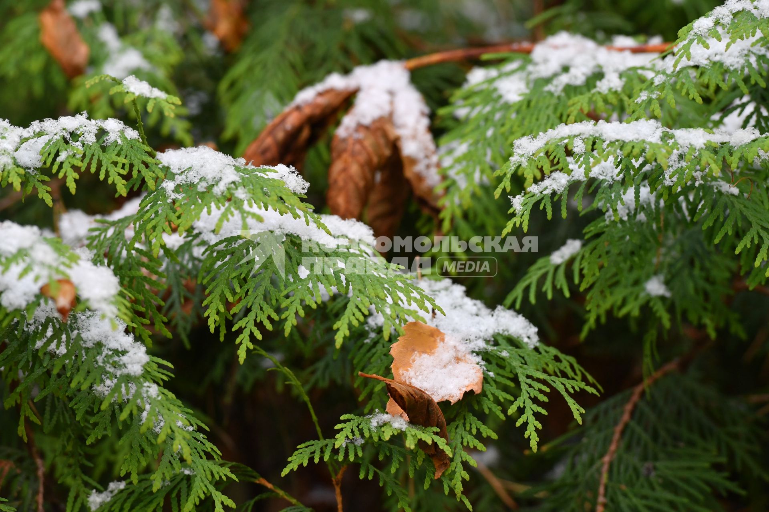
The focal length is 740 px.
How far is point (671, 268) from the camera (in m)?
0.260
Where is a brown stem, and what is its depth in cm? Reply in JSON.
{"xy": [511, 49], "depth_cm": 30.2}
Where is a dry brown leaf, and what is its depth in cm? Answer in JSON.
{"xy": [294, 130], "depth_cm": 28.3}
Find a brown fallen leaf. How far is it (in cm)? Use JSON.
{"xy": [355, 154], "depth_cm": 28.0}
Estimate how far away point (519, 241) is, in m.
0.325
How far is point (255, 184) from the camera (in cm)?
19.8
